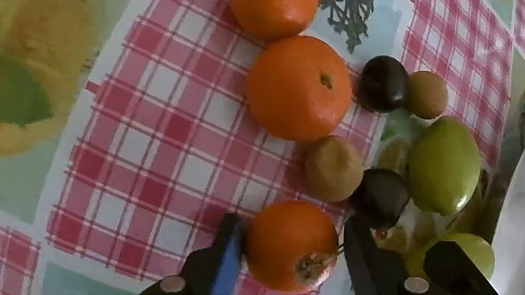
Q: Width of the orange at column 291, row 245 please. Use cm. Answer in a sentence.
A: To grasp the orange at column 291, row 245, the gripper must open about 3.4cm.
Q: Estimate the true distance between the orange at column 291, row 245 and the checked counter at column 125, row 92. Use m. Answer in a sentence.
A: Between the orange at column 291, row 245 and the checked counter at column 125, row 92, the distance is 0.081m.
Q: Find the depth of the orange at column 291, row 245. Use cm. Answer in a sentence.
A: From the viewpoint of this photo, the orange at column 291, row 245 is 10.7cm away.
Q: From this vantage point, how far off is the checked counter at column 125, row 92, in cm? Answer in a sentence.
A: The z-distance from the camera to the checked counter at column 125, row 92 is 11.0cm.
